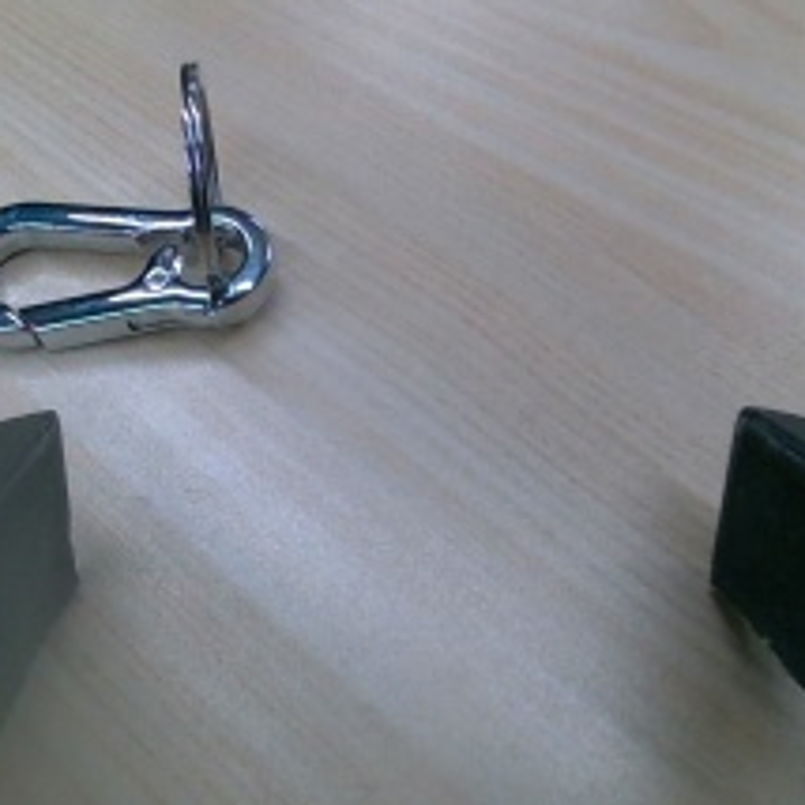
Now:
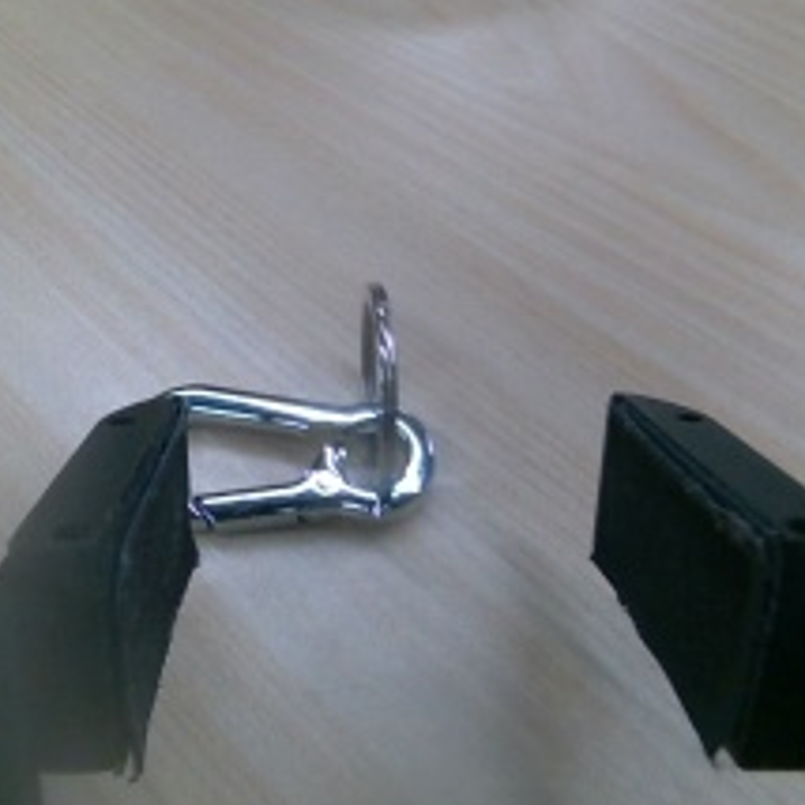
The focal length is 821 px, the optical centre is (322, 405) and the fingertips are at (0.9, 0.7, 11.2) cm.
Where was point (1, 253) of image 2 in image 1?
out of view
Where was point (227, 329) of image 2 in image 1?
[71, 158]
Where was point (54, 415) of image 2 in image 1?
out of view
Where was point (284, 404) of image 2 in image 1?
[116, 215]
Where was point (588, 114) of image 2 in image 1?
out of view
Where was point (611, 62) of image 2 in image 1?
out of view
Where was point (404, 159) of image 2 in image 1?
out of view
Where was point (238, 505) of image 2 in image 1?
[66, 315]
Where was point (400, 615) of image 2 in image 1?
[237, 416]
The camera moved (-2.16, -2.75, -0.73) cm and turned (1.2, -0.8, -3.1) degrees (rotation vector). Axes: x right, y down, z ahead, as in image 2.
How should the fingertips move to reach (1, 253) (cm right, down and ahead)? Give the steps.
Match in image 1: out of view, so can't triangulate
Depth ≈ 15.6 cm
Right of the camera = (x − centre x) × depth / focal length = (1 − 322) × 15.6 / 821 = -6.1 cm
Down from the camera = (y − centre y) × depth / focal length = (253 − 405) × 15.6 / 821 = -2.9 cm
From the fingertips = (right, down, depth) − fingertips = (-6.1, -2.9, 15.6) − (0.9, 0.7, 11.2) = (-7.0, -3.6, 4.4) cm
Would closing now pinch that exact spot? no
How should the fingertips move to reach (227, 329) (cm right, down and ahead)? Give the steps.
Match in image 1: (71, 158)
Lens distortion: small
With the camera's turn undone = (71, 158) rotated by (-1.2, 0.8, 3.1) degrees = (98, 165)
Parallax in y = 165 − 329 = -164 px
Pixels from centre = 165 − 405 = -240 px
Depth = (focal length × move down − pixels from centre × move ahead) / parallax = (821 × (-2.75) − (-240) × (-0.73)) / (-164) = (-2257.75 − 175.2) / (-164) = -2432.95 / (-164) = 14.8 cm
Right of the camera = (x − centre x) × depth / focal length = (227 − 322) × 14.8 / 821 = -1.7 cm
Down from the camera = (y − centre y) × depth / focal length = (329 − 405) × 14.8 / 821 = -1.4 cm
From the fingertips = (right, down, depth) − fingertips = (-1.7, -1.4, 14.8) − (0.9, 0.7, 11.2) = (-2.6, -2.1, 3.6) cm
Would closing now pinch that exact spot? no
